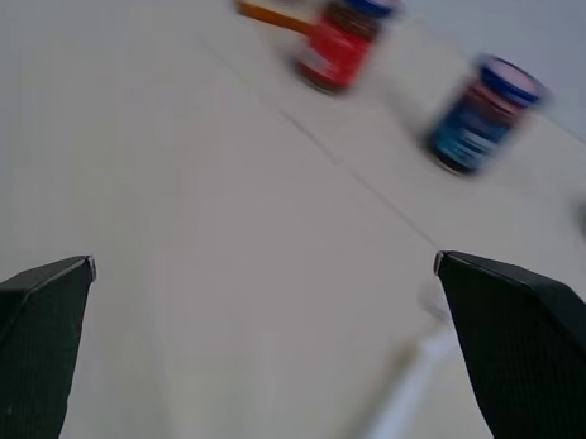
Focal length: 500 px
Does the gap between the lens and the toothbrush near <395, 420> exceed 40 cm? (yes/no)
no
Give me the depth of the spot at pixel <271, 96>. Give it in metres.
~0.409 m
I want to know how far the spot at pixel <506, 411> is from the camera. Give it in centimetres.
~8.0 cm
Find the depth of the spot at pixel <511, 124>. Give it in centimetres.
~39.9 cm
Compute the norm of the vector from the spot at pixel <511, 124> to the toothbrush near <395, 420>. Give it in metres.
~0.272 m
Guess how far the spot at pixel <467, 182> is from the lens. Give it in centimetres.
~42.4 cm
